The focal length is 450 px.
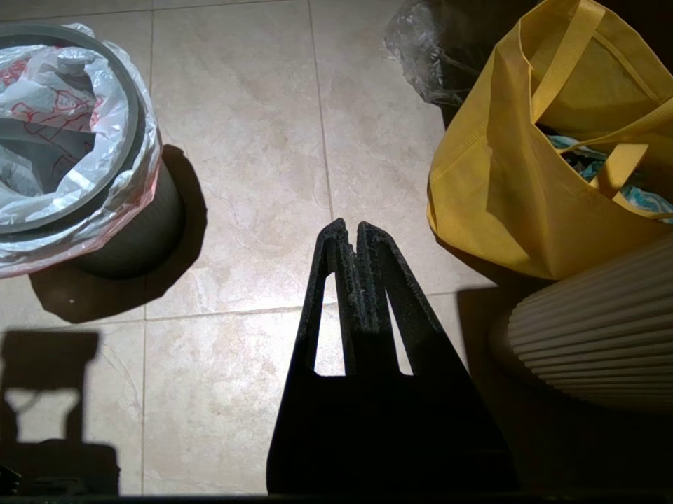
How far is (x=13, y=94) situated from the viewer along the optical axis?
0.47m

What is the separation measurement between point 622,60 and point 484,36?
372 millimetres

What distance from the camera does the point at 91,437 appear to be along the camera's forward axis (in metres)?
0.63

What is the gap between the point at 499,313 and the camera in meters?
0.71

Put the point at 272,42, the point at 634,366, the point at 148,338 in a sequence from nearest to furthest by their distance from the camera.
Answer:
1. the point at 634,366
2. the point at 148,338
3. the point at 272,42

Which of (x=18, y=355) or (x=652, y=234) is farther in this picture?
(x=18, y=355)

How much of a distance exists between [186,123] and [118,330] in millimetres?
371

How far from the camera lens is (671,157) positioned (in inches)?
19.77

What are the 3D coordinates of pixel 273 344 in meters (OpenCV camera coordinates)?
(-0.097, 0.141, 0.682)

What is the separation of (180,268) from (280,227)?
0.563 feet

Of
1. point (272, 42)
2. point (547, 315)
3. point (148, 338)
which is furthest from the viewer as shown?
point (272, 42)

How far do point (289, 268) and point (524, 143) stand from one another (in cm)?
38.3

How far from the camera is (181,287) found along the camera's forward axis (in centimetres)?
70.3

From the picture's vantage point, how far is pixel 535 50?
481mm

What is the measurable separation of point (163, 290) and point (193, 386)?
0.16 meters

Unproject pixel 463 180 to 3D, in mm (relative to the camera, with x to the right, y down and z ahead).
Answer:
(179, -102, 651)

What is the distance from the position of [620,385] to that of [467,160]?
0.33 meters

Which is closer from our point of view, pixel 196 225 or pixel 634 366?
pixel 634 366

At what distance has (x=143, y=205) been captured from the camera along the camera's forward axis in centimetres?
49.6

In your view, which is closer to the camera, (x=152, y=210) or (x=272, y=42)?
(x=152, y=210)

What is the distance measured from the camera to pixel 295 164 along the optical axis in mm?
767

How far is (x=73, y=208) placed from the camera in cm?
44.3

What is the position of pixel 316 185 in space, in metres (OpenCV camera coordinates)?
(-0.035, -0.112, 0.759)
